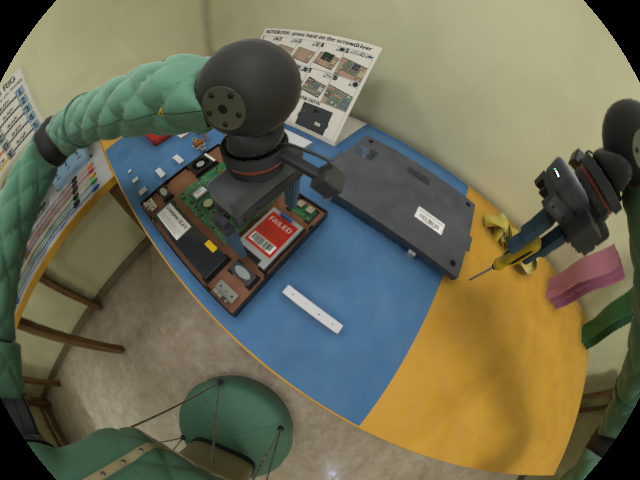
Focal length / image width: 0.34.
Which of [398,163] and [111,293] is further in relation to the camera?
[111,293]

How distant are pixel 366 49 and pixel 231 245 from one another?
548 mm

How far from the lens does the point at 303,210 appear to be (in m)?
0.396

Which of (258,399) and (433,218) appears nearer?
(433,218)

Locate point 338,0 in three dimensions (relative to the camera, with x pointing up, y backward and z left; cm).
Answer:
(67.3, -32.9, -5.2)

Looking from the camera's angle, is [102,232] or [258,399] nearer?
[258,399]

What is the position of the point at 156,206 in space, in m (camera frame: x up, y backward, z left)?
(0.071, -0.359, 0.345)

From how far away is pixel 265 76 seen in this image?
0.109 m

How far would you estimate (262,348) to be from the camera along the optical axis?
0.932 ft

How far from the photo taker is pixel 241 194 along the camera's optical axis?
194 mm

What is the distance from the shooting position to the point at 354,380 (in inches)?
10.77

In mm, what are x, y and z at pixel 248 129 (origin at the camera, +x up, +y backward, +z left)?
(82, -139, 53)

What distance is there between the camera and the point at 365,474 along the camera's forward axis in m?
0.635

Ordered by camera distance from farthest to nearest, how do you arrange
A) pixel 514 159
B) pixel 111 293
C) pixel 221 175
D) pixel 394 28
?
pixel 111 293 > pixel 514 159 > pixel 394 28 > pixel 221 175

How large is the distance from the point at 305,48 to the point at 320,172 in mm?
544

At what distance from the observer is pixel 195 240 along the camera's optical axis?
0.330 metres

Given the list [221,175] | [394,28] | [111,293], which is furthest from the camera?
[111,293]

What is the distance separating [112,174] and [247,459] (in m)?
1.135

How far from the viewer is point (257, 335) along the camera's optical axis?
0.961 feet

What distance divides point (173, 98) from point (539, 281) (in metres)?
0.863

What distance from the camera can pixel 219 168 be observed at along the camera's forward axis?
427 millimetres

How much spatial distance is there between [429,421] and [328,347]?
23.3 centimetres

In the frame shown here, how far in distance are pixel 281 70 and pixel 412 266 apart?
0.373m
